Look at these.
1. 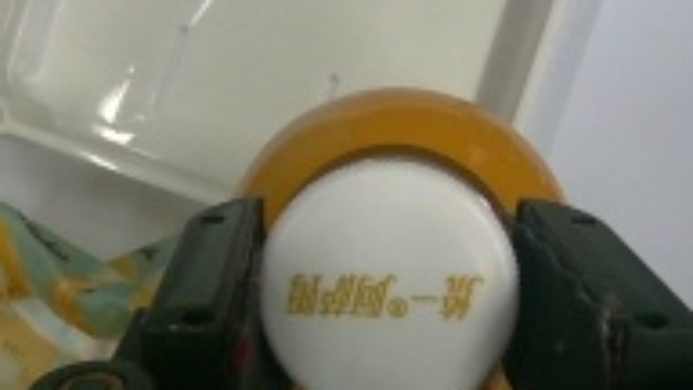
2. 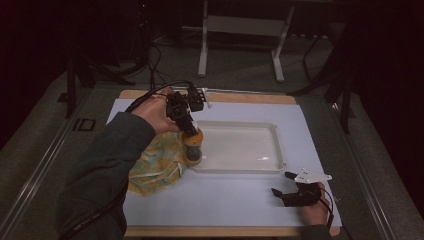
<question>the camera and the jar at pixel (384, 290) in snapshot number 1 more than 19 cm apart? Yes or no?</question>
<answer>No.</answer>
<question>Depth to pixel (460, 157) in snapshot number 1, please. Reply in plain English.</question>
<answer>Estimated at 11.2 cm.</answer>
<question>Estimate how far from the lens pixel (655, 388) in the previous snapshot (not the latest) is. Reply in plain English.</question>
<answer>It's about 7.5 cm away.</answer>
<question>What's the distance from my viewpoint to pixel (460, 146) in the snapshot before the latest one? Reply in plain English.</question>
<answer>Estimated at 11.2 cm.</answer>
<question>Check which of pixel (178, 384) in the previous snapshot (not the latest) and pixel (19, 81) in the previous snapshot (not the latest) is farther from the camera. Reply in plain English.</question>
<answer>My answer is pixel (19, 81) in the previous snapshot (not the latest).</answer>
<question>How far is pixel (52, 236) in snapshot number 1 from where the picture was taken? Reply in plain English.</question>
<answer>That's 26.1 cm.</answer>
